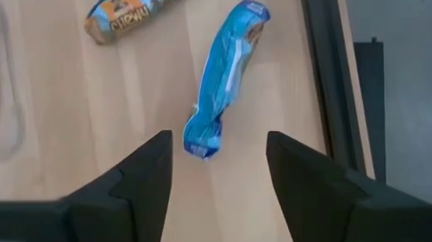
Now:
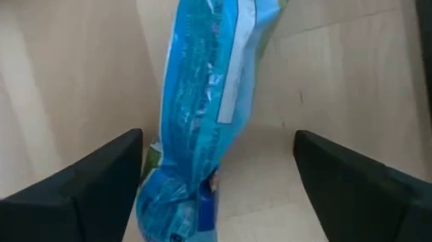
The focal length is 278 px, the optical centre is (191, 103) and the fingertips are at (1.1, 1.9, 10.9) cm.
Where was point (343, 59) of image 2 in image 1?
[280, 79]
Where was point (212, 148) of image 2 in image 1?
[222, 101]
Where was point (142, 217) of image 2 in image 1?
[189, 133]
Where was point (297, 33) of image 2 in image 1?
[260, 63]
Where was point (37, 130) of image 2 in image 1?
[135, 103]
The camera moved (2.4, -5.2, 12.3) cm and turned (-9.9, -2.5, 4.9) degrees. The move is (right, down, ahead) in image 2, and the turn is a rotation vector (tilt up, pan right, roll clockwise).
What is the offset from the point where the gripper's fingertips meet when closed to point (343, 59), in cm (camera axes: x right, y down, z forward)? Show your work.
In image 1: (280, 79)
Lens distortion: small
Corrected for the turn = (280, 79) rotated by (9.9, 2.5, -4.9) degrees = (292, 20)
Shift in x = 292 - 343 = -51 px
Pixels from centre = 292 - 191 = 101 px
Depth = (focal length * move right - pixels from centre * move ahead) / shift = (278 * 2.4 - 101 * 12.3) / (-51) = (667.2 - 1242.3) / (-51) = -575.1 / (-51) = 11.3 cm
Right of the camera = (x - centre x) * depth / focal length = (343 - 191) * 11.3 / 278 = 6.2 cm
Down from the camera = (y - centre y) * depth / focal length = (59 - 103) * 11.3 / 278 = -1.8 cm
From the fingertips = (right, down, depth) - fingertips = (6.2, -1.8, 11.3) - (1.1, 1.9, 10.9) = (5.1, -3.7, 0.4) cm
Between the fingers? no
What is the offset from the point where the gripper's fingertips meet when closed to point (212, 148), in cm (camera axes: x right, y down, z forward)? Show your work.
In image 1: (222, 101)
Lens distortion: small
Corrected for the turn = (222, 101) rotated by (9.9, 2.5, -4.9) degrees = (233, 49)
Shift in y = 49 - 148 = -99 px
Pixels from centre = 49 - 103 = -54 px
Depth = (focal length * move down - pixels from centre * move ahead) / shift = (278 * (-5.2) - (-54) * 12.3) / (-99) = (-1445.6 - (-664.2)) / (-99) = -781.4 / (-99) = 7.9 cm
Right of the camera = (x - centre x) * depth / focal length = (212 - 191) * 7.9 / 278 = 0.6 cm
Down from the camera = (y - centre y) * depth / focal length = (148 - 103) * 7.9 / 278 = 1.3 cm
From the fingertips = (right, down, depth) - fingertips = (0.6, 1.3, 7.9) - (1.1, 1.9, 10.9) = (-0.5, -0.6, -3.0) cm
Between the fingers? maybe
